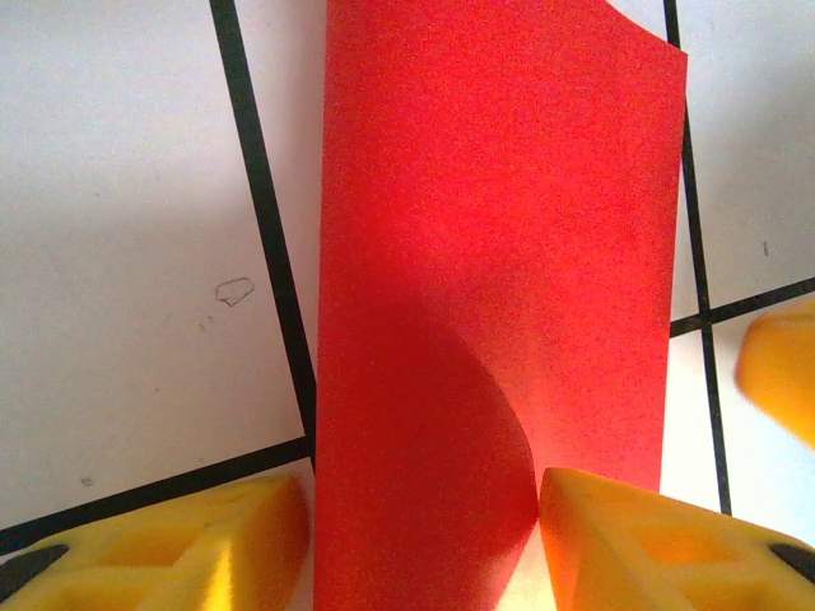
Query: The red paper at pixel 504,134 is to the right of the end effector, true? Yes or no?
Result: yes
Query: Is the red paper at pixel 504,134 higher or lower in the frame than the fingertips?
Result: higher
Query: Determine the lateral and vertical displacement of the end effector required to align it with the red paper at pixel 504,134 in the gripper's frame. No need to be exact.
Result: right 2cm and up 6cm
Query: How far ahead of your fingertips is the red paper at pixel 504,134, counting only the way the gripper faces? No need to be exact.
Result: 3cm
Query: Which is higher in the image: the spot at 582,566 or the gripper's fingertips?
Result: the gripper's fingertips
